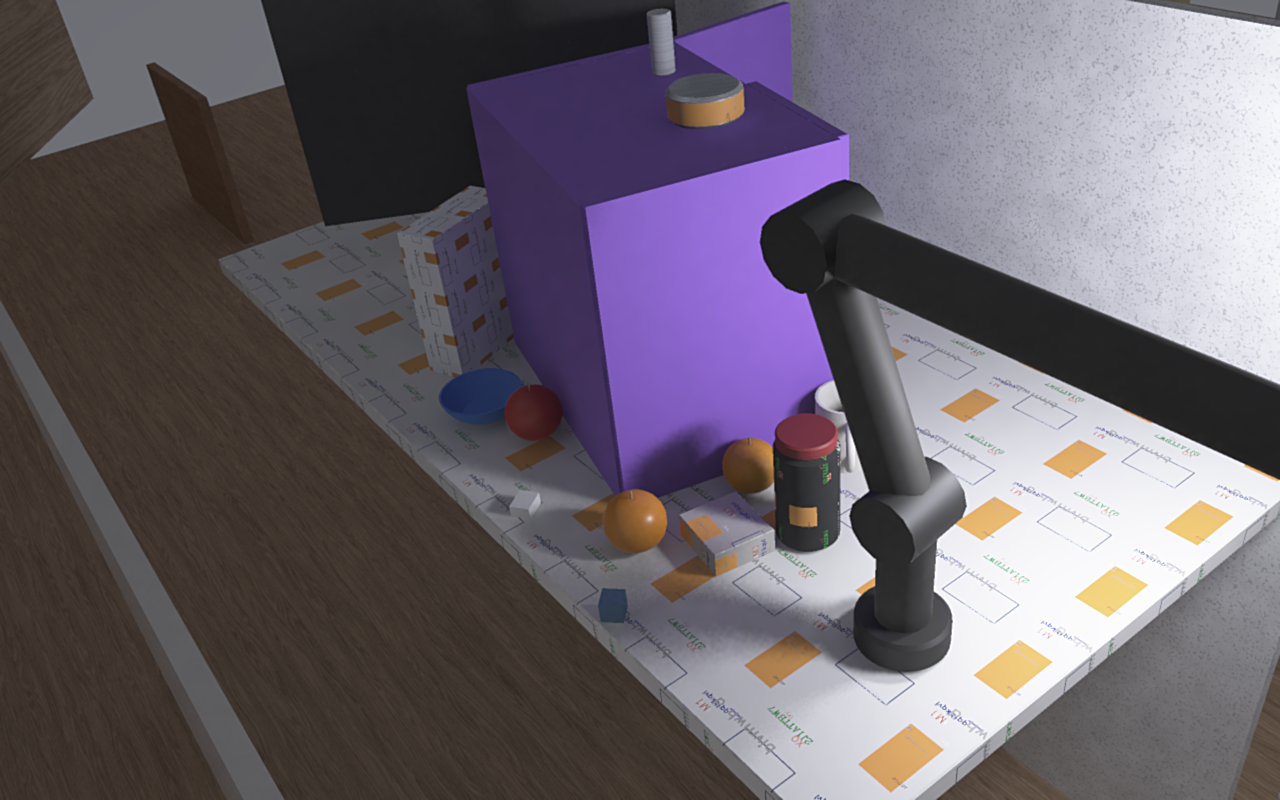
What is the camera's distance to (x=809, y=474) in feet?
3.686

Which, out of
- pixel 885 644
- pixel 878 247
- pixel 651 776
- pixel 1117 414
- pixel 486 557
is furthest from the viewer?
pixel 486 557

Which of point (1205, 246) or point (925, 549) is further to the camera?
point (1205, 246)

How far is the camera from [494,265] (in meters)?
1.543

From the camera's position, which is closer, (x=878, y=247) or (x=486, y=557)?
(x=878, y=247)

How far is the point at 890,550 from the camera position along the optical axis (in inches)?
38.22

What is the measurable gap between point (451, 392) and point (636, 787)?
86.3 centimetres

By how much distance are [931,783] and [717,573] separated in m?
0.315

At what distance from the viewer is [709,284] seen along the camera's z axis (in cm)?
116.8

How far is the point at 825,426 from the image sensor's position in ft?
3.733

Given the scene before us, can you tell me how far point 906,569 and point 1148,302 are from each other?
0.564m

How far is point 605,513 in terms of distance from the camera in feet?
3.936

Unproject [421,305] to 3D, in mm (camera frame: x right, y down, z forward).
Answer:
(-294, -127, 1502)

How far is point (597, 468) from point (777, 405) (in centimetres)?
23.0

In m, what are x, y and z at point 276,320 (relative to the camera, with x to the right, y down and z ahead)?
(-0.576, -0.126, 1.767)

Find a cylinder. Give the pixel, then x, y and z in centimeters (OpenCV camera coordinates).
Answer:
[661, 42], at (2.6, -42.9, 133.7)

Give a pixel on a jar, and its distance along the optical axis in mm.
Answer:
(807, 482), 1130 mm

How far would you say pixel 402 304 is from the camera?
1.740m

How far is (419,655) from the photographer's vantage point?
2.248 meters
